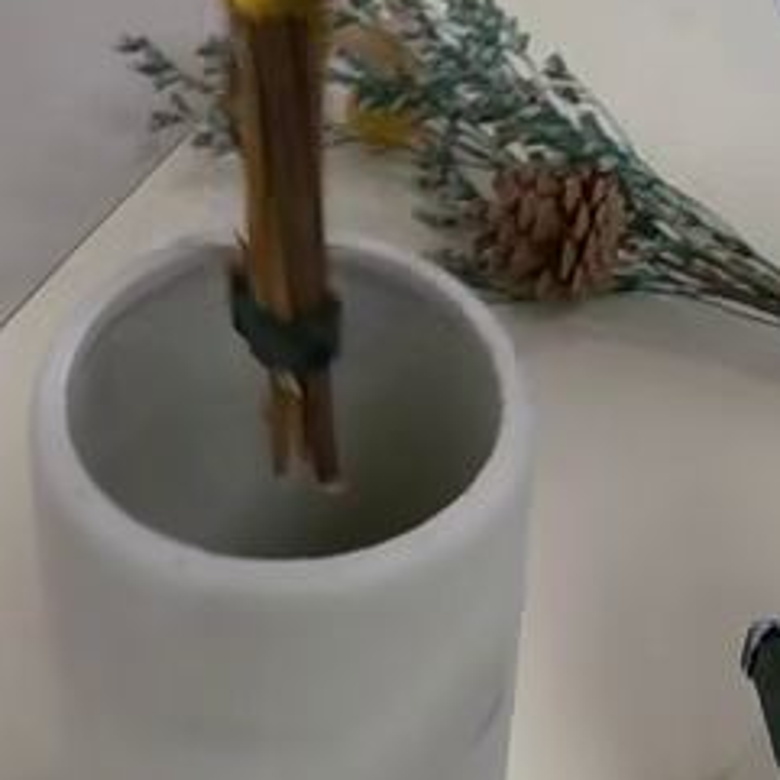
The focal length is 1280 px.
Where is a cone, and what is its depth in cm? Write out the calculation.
Position in the image: (551, 234)
Endpoints: (482, 223), (624, 238)
Size in the image = √((624 − 482)² + (238 − 223)²) = 143 px
Actual size ≈ 3.7 cm
Distance from the camera = focal length × actual size / size in the image = 1280 × 3.7 / 143 = 33.1 cm
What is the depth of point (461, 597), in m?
0.151
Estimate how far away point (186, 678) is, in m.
0.154
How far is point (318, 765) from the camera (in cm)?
16.4
